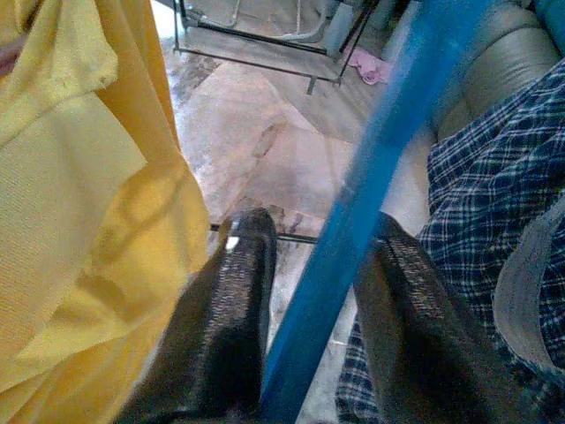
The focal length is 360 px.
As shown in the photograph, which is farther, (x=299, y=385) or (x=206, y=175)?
(x=206, y=175)

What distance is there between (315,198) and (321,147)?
18.0 cm

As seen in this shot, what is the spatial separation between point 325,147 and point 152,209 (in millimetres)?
847

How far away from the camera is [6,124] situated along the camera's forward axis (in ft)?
0.46

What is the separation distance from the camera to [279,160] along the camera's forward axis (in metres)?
1.01

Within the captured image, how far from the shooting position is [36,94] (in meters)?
0.15

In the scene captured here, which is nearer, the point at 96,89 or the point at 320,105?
the point at 96,89

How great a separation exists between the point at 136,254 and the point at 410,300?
0.23 m

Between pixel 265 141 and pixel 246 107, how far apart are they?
13.7cm

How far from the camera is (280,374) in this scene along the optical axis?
6.8 centimetres

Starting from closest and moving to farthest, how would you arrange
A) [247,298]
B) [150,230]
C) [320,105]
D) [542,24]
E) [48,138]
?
[247,298]
[48,138]
[150,230]
[542,24]
[320,105]

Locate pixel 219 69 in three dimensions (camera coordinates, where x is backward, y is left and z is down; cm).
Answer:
(-113.7, 20.5, -44.3)

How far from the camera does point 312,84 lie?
1.18 meters

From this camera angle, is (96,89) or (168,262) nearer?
(96,89)

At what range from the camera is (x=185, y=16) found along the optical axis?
1.16m

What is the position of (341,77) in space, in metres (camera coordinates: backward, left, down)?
(-1.229, -0.198, -0.451)

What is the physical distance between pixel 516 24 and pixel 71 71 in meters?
1.05

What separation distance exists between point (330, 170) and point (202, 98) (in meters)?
0.43

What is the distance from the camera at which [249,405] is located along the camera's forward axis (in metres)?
0.06

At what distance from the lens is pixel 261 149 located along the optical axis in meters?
1.01

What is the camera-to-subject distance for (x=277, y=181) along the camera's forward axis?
0.97 m

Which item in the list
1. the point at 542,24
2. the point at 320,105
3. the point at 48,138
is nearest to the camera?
the point at 48,138

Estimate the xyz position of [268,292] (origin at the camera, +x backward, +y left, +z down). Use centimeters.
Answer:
(-7.1, 0.3, 1.7)
